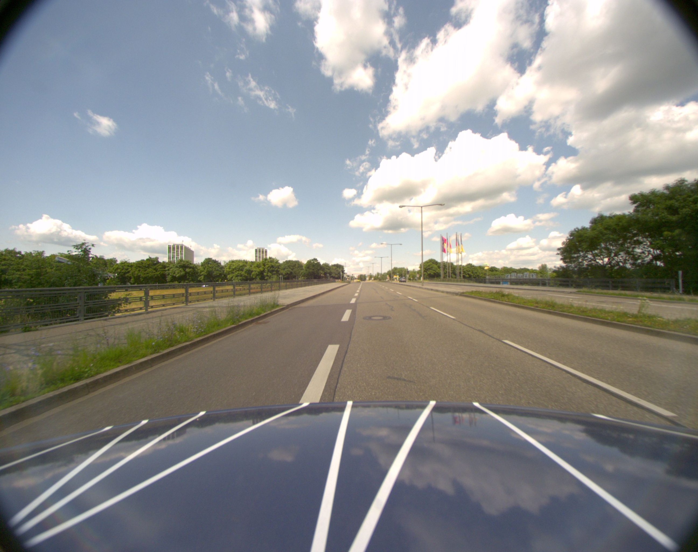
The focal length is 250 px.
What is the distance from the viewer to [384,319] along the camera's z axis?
914 centimetres

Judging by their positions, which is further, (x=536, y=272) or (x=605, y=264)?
(x=536, y=272)

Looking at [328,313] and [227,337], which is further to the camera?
[328,313]

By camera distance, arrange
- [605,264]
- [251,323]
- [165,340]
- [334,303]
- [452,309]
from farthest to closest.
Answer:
1. [605,264]
2. [334,303]
3. [452,309]
4. [251,323]
5. [165,340]

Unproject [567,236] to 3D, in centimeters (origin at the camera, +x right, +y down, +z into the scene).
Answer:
(2404, -467, 2712)

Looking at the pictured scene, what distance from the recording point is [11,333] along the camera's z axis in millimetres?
6161

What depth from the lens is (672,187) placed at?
58.8ft

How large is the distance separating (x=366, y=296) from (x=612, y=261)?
92.2 ft

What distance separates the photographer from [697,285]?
17944 mm

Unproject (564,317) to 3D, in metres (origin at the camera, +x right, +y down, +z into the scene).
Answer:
(7.02, 1.26, 8.05)

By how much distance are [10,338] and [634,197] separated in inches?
1423

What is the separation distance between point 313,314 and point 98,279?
8932 millimetres

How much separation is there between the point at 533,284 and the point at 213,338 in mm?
39754

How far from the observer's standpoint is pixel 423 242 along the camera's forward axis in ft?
101

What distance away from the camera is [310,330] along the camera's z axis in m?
7.75

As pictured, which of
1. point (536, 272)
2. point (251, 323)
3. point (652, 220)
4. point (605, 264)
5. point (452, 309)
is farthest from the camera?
point (536, 272)

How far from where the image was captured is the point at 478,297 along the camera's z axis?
14.3 m

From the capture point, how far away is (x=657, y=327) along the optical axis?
19.1 ft

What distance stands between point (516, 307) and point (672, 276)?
20304 mm

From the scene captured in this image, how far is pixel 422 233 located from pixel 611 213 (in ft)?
61.5

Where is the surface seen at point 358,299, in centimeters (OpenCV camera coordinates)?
(58, 145, 1692)

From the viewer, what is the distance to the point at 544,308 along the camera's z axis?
30.6ft

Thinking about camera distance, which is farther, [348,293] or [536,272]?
[536,272]
